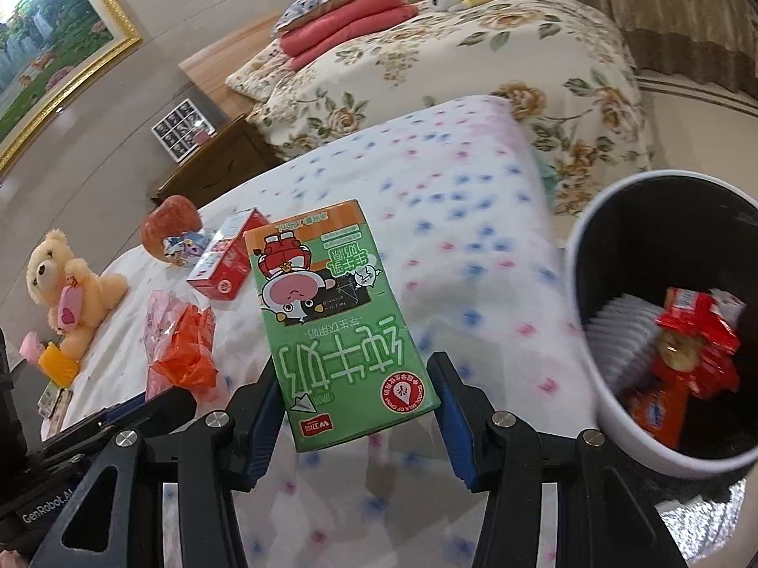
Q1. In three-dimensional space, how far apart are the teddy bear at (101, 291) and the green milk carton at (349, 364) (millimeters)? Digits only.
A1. 567

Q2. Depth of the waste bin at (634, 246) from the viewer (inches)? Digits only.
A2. 7.1

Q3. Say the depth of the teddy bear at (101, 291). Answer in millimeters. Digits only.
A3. 441

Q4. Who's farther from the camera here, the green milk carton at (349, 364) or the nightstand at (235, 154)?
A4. nightstand

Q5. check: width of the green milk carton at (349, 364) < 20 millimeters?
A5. No.

